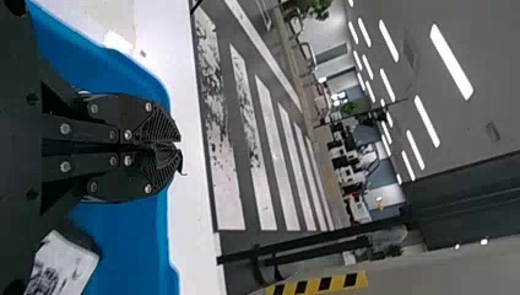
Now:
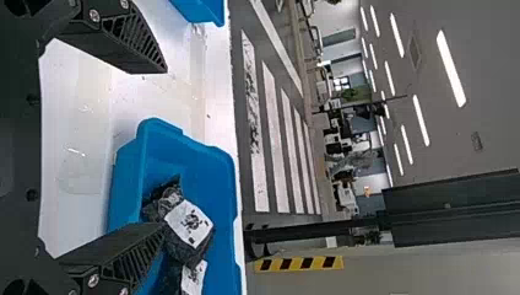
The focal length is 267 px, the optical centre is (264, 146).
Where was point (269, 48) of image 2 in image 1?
[261, 64]
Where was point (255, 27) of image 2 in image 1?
[245, 43]
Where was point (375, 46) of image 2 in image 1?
[368, 55]
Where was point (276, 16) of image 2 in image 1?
[266, 35]
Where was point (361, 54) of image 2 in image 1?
[355, 68]
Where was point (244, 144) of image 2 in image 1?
[242, 158]
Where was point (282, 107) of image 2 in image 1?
[282, 123]
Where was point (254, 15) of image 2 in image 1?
[242, 31]
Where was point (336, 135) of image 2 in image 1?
[341, 148]
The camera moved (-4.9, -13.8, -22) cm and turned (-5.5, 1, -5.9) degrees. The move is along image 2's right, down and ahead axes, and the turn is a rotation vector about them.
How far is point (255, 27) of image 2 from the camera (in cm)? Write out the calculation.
In image 1: (245, 43)
Lens distortion: small
Without the rotation = (245, 43) rotated by (5.5, -1, 5.9) degrees = (252, 10)
Disparity in y = 10 - 27 = -17 px
Pixels from centre = 10 - 146 = -136 px
Depth = (focal length * move down - pixels from centre * move ahead) / disparity = (267 * (-13.8) - (-136) * (-22)) / (-17) = (-3684.6 - 2992) / (-17) = -6676.6 / (-17) = 392.7 cm
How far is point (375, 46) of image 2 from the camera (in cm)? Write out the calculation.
In image 1: (368, 55)
Lens distortion: small
Without the rotation = (368, 55) rotated by (5.5, -1, 5.9) degrees = (377, 38)
Disparity in y = 38 - 46 = -8 px, too small to triangulate
Depth ≈ 691.4 cm
